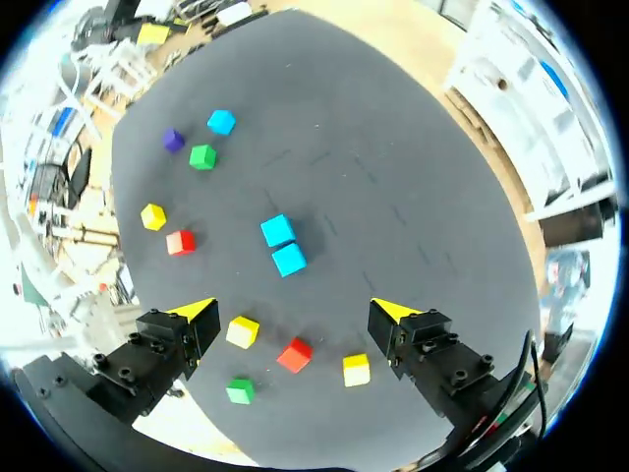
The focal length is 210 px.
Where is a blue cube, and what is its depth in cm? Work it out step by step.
Location: (289, 260)
Edges: (277, 266), (301, 253)
Size in the image = √((301 − 277)² + (266 − 253)²) = 27 px
True size ≈ 3.2 cm
Distance from the camera = focal length × true size ÷ size in the image = 210 × 3.2 ÷ 27 = 24.9 cm
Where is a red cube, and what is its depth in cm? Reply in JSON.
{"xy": [296, 354], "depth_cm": 21.8}
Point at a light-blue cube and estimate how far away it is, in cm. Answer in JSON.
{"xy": [221, 122], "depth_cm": 28.4}
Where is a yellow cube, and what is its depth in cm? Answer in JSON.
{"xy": [355, 364], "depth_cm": 21.3}
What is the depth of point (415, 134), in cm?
26.0
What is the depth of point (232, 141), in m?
0.304
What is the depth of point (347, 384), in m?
0.202
